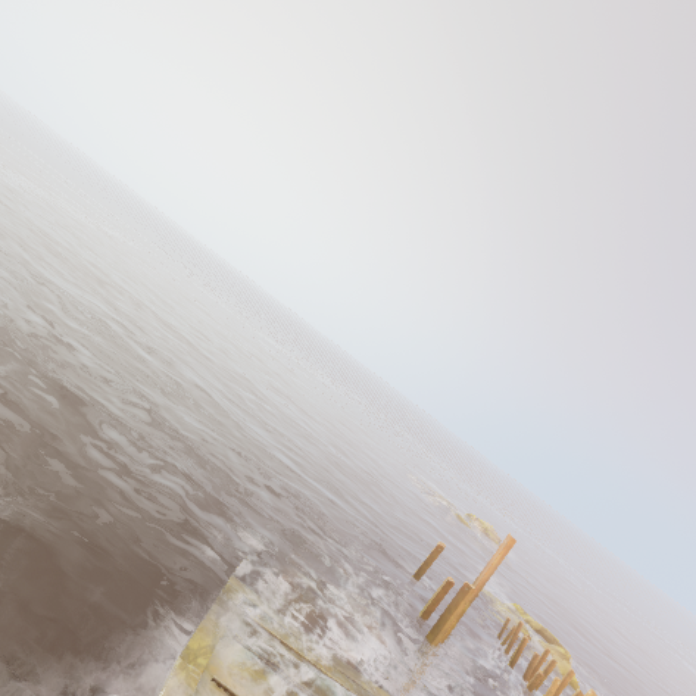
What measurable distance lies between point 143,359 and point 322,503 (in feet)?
46.6

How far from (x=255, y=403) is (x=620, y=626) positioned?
65.7 meters

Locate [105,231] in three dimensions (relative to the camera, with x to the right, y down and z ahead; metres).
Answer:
(-37.26, -18.19, 75.68)

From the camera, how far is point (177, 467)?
20506mm

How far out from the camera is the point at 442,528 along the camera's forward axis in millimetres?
45068

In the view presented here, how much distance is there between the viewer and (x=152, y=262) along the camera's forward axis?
266ft

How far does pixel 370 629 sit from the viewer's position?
1765 centimetres

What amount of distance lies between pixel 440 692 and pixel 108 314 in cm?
3016

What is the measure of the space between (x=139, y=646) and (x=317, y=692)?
180 inches

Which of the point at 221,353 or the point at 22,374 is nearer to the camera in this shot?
the point at 22,374

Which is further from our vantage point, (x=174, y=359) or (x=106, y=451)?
(x=174, y=359)

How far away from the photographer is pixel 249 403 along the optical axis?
3850cm

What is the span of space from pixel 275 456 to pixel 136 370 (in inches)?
385

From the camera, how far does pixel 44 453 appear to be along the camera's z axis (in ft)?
50.8

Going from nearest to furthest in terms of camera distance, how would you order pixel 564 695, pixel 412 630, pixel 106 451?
1. pixel 106 451
2. pixel 412 630
3. pixel 564 695

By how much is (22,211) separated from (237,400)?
29945 mm

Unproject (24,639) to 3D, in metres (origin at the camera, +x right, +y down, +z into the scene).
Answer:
(-6.10, 5.53, 9.84)

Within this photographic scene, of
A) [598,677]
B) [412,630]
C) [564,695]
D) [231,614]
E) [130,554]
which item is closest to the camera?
[231,614]

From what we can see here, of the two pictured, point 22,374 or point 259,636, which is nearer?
point 259,636

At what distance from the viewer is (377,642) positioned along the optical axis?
55.7ft

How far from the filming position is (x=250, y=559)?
17.8m

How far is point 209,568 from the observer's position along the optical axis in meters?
15.7

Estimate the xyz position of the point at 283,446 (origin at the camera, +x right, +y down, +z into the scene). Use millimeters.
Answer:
(-4355, 6866, 33956)
